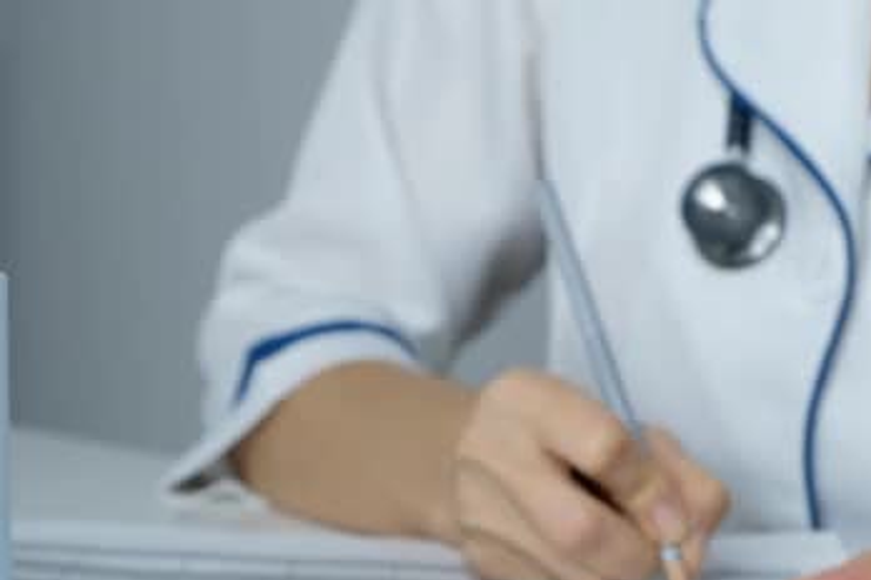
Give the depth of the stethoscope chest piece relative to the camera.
1.2 m
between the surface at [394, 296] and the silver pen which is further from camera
the surface at [394, 296]
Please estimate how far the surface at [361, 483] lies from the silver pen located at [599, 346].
0.1 m
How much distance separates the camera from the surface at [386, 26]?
1.3 m
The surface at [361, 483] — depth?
1.2 m
